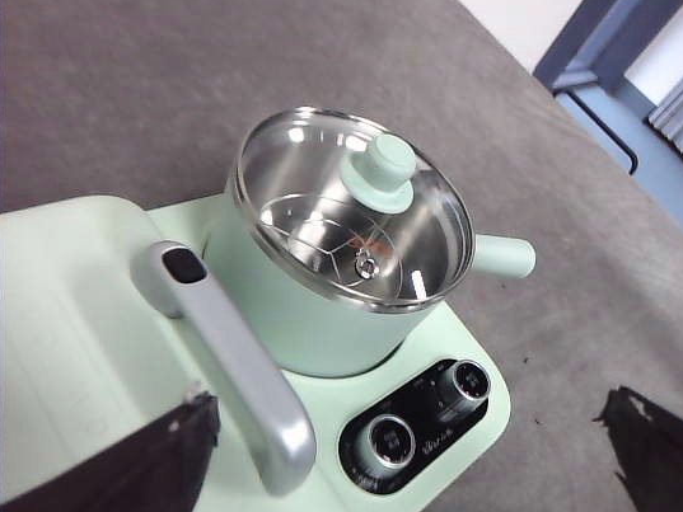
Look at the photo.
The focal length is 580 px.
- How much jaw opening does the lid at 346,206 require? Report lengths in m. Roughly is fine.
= 0.10
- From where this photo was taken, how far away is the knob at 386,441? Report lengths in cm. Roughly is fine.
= 34
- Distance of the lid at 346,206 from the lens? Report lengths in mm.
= 345
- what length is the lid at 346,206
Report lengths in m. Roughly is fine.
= 0.15
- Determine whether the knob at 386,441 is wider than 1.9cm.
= Yes
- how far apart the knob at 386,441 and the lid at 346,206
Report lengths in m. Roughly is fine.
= 0.14
